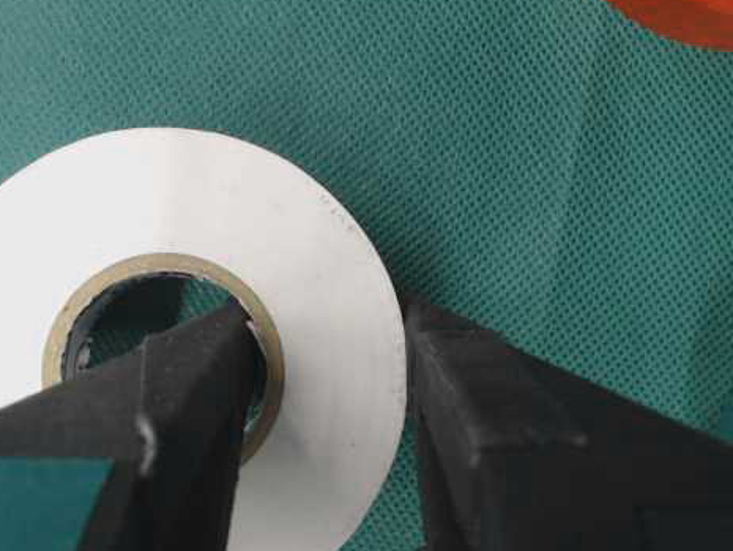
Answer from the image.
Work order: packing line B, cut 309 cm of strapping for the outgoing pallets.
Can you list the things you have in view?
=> White roll, dark gripper fingers, green textured surface, orange-red object
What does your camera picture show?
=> Two dark gripper fingers are placed around one side of a white roll, one of them at its central hole, over a green textured surface, with part of an orange-red object in the top right corner.
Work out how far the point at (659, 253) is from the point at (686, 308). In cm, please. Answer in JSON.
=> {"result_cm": 1.1}
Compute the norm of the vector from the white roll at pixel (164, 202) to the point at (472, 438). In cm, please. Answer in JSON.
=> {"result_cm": 6.9}
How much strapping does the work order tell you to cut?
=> 309 cm
